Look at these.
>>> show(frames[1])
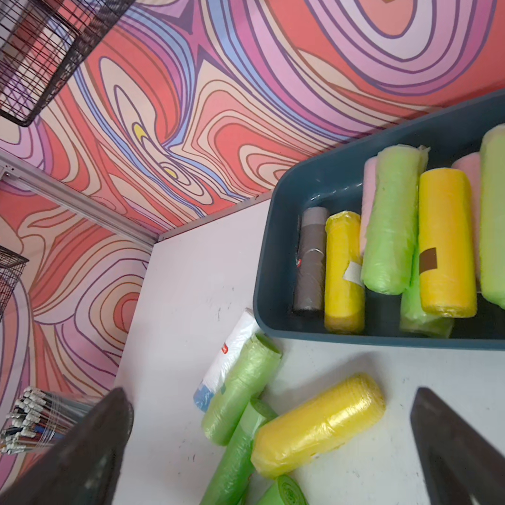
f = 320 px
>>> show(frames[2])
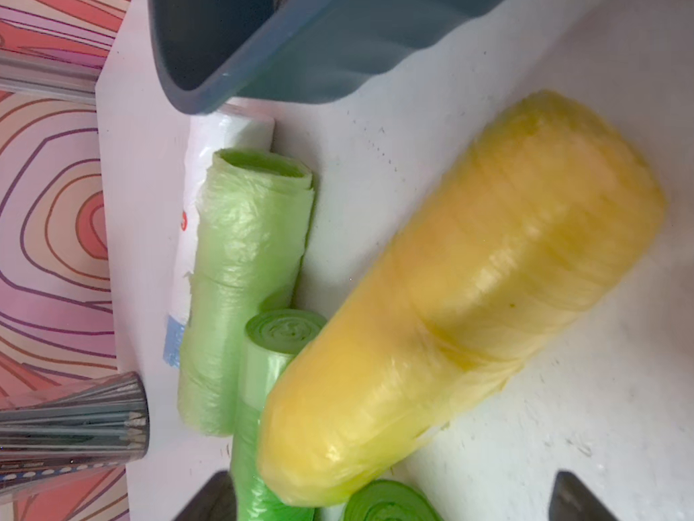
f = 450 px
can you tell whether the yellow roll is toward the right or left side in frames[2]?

right

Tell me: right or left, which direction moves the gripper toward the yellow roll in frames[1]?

right

